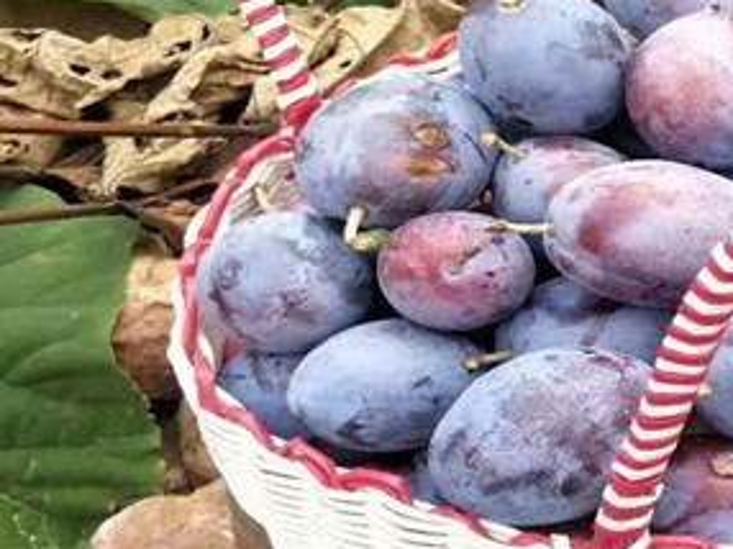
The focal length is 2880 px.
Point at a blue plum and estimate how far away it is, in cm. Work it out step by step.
Location: (534, 437)
Edges: (424, 498), (647, 368)
Span in pixels = √((647 - 424)² + (498 - 368)²) = 258 px
Actual span ≈ 6.3 cm
Depth = focal length · actual span / span in pixels = 2880 · 6.3 / 258 = 70.3 cm
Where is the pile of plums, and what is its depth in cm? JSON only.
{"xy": [608, 224], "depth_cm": 71.2}
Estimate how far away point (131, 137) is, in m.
0.964
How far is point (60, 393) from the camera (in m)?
0.907
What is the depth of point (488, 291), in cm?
72.3
